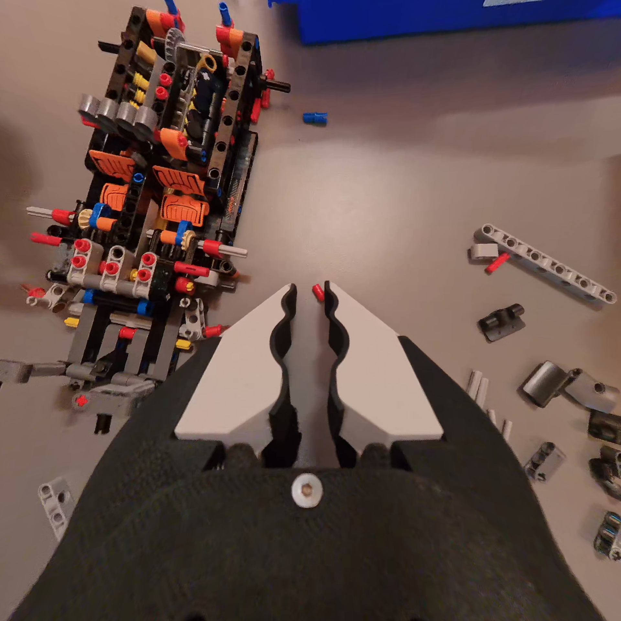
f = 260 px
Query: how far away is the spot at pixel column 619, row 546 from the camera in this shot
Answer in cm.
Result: 14 cm
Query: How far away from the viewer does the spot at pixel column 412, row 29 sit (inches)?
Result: 7 in
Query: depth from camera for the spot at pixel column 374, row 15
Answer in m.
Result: 0.16 m
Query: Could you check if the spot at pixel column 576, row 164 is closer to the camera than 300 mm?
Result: yes
